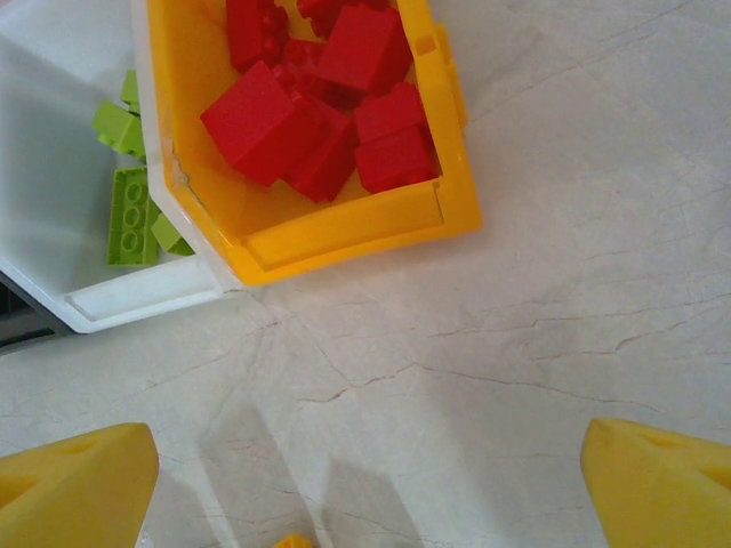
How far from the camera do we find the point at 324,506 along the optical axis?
233 millimetres

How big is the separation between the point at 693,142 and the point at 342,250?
158 millimetres

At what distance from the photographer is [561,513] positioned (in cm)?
19.3

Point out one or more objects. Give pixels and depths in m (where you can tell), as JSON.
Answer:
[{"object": "red bricks", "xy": [326, 103]}, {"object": "orange bin", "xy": [343, 234], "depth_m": 0.201}, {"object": "white bin", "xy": [137, 297], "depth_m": 0.241}]

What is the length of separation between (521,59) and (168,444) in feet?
0.962

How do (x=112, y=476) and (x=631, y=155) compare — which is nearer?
(x=112, y=476)

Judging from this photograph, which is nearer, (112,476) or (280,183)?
(112,476)

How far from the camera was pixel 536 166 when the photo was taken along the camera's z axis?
211mm

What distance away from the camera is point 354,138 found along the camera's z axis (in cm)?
22.1

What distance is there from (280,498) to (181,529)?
7.3cm

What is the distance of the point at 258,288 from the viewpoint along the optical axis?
261mm

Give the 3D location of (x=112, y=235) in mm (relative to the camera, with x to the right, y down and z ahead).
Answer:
(-157, -25, 283)

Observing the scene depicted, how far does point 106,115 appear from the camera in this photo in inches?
10.70

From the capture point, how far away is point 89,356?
0.306 meters

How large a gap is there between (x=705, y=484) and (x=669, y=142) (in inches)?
6.96

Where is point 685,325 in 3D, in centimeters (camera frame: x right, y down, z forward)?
(13.5, 2.1, 18.3)

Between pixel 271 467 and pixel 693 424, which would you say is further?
pixel 271 467

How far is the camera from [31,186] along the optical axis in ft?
0.818
